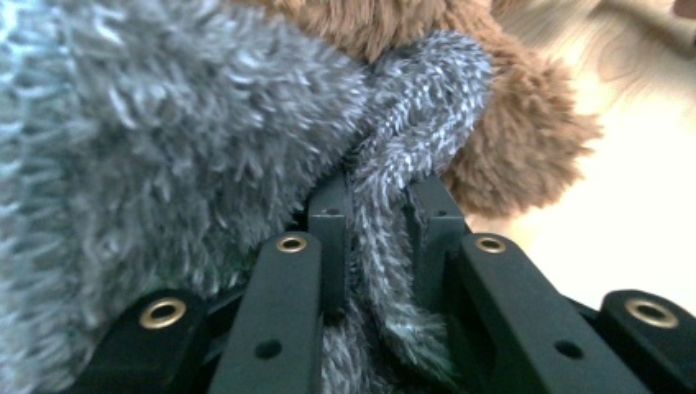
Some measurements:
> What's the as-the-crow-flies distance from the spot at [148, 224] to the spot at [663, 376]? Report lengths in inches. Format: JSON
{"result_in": 3.3}
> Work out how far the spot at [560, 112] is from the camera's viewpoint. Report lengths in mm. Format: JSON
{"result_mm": 123}
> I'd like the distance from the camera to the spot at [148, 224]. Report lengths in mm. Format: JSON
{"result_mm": 65}
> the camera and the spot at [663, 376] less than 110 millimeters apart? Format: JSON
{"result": true}
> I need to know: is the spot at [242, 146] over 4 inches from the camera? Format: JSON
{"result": false}
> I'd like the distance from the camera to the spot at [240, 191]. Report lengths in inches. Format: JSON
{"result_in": 3.1}
